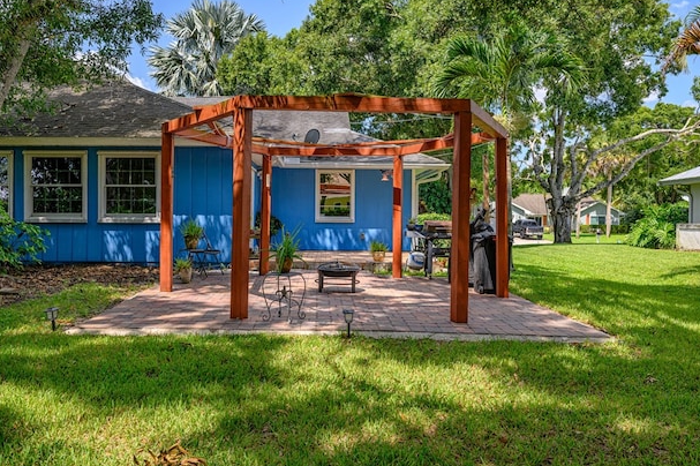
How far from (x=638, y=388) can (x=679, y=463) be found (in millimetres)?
1080

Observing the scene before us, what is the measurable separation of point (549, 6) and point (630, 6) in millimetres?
3752

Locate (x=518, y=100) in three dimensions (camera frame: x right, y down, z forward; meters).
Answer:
(5.17, -4.06, 14.17)

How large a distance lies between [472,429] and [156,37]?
9330 millimetres

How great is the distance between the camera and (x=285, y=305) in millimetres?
6267

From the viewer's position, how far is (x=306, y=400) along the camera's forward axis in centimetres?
318

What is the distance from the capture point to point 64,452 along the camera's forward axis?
8.11ft

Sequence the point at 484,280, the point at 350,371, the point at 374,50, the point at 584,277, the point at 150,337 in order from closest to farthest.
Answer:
the point at 350,371, the point at 150,337, the point at 484,280, the point at 584,277, the point at 374,50

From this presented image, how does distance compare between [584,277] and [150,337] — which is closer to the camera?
[150,337]

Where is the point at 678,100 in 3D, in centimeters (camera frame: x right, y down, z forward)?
(2085, -838, 2933)

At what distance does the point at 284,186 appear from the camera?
12977mm

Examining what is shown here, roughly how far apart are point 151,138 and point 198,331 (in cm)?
597

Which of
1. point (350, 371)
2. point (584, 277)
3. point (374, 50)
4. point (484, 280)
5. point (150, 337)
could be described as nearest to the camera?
point (350, 371)

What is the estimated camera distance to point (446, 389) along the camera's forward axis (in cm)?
342

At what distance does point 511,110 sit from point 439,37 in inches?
296

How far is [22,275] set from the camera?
8667 millimetres

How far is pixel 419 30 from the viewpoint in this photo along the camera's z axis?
17.6 metres

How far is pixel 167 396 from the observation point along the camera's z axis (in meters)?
3.18

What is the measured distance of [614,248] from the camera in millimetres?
19244

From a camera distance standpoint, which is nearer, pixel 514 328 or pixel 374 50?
pixel 514 328

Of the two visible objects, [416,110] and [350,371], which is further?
[416,110]

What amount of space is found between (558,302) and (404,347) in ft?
11.5

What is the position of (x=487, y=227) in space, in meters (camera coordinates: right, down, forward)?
(2.28, -0.09, 7.65)
